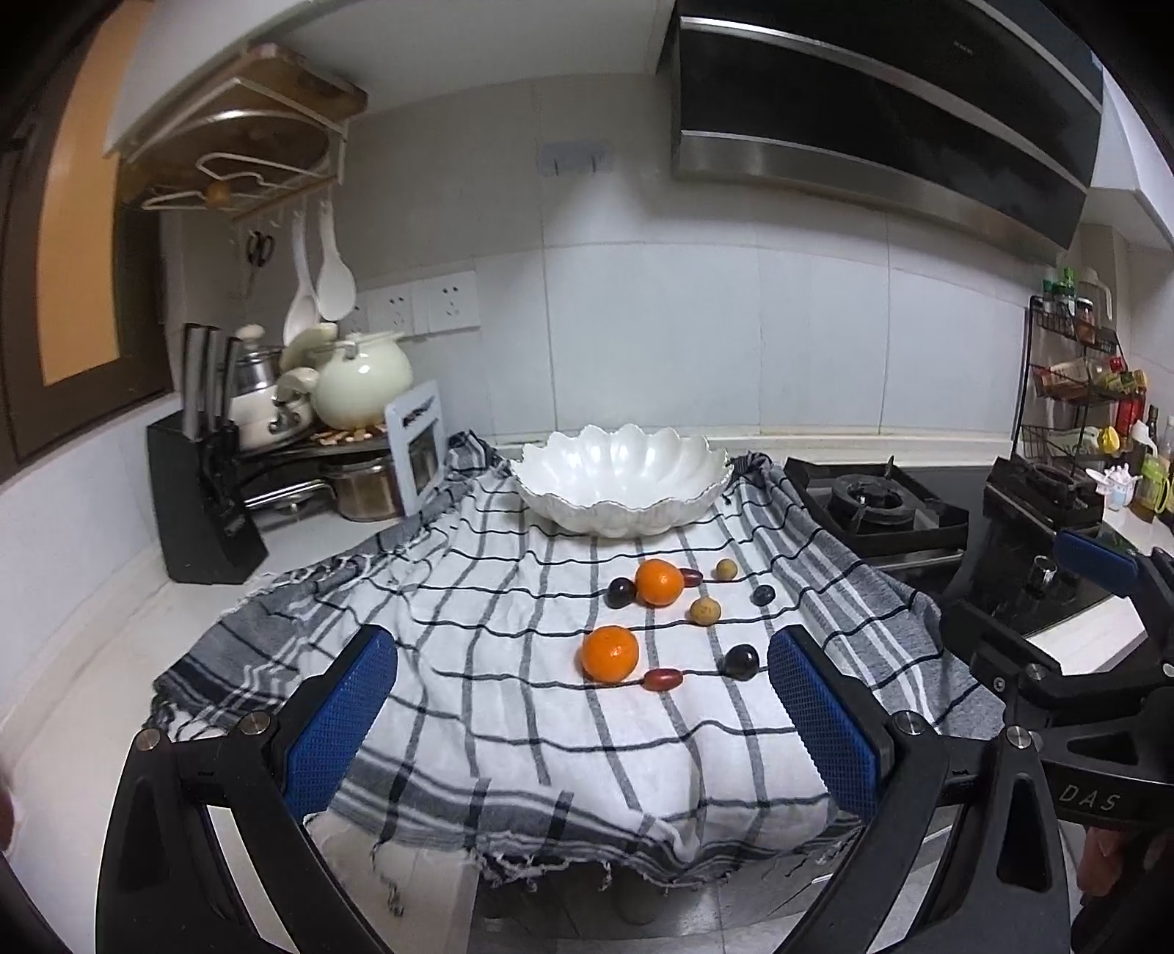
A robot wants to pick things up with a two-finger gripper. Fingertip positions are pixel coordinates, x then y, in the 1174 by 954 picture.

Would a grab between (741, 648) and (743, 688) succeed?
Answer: Yes

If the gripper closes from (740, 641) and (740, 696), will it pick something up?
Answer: Yes

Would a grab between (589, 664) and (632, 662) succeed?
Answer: No

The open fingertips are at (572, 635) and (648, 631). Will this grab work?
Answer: No

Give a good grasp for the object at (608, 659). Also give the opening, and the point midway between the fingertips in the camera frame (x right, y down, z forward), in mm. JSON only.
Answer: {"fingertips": [[570, 664], [652, 661]], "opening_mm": 64, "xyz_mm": [23, 129, 336]}

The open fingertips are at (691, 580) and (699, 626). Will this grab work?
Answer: No

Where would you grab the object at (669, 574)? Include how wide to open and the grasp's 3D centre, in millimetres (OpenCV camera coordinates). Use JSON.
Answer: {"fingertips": [[599, 600], [690, 587]], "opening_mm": 88, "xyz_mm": [60, 89, 413]}

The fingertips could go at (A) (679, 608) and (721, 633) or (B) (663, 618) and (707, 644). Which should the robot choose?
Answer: A

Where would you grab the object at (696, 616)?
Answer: [[666, 617], [743, 618]]

